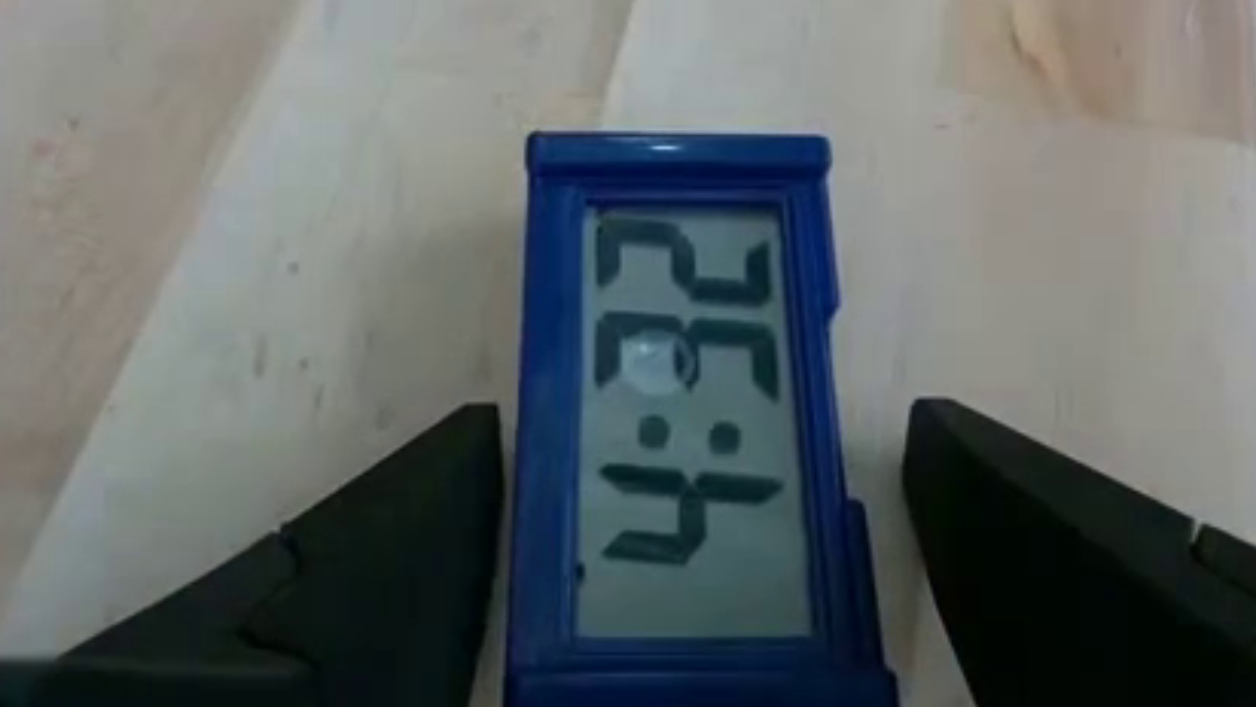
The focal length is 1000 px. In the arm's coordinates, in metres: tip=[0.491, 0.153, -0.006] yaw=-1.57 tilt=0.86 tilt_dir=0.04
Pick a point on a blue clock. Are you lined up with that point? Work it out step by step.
Blue clock: pixel (702, 437)
Spot straight below the gripper: (732, 463)
Error right in the picture: about -0.004 m
Error up in the picture: about -0.001 m
Picture right, in the arm's axes = (cos(yaw), sin(yaw)) = (cos(-1.57), sin(-1.57)) = (0.001, -1.000)
Picture up, in the arm's axes = (-sin(yaw), cos(yaw)) = (1.000, 0.001)
Move = error right * picture right + error up * picture up = -0.004 * (0.001, -1.000) + (-0.001) * (1.000, 0.001) = (-0.001, 0.004) m
New position = tip + move = (0.491, 0.153) + (-0.001, 0.004) = (0.490, 0.157) m
Length of the move = sqrt((-0.001)^2 + 0.004^2) = 0.004 m
Lined up (within 0.02 m)? 0.004 < 0.02, so yes
